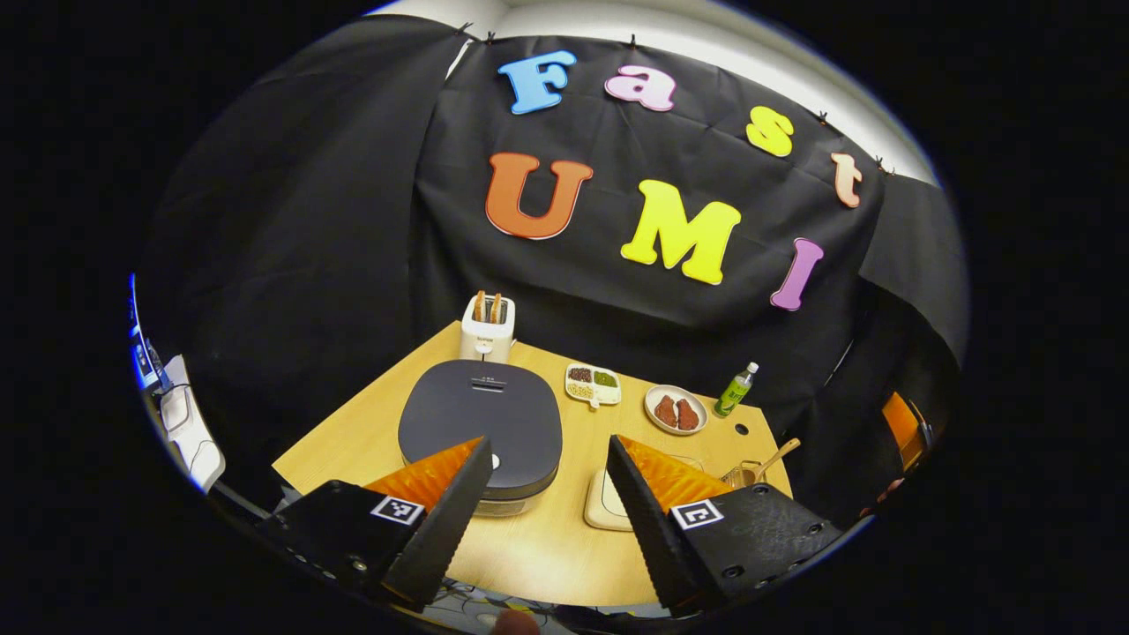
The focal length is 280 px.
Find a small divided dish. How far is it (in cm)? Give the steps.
Pixel: (589, 380)
Opposite edges: (564, 380), (621, 393)
Apparent span = √((621 − 564)² + (393 − 380)²) = 58 px
True span ≈ 14.9 cm
Distance from the camera = focal length × true span ÷ apparent span = 280 × 14.9 ÷ 58 = 71.9 cm
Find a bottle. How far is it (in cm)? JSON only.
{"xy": [730, 398], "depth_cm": 62.0}
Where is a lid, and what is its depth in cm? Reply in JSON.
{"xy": [476, 398], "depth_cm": 34.9}
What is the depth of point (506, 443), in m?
0.292
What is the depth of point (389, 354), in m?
0.872
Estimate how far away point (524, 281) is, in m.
0.826
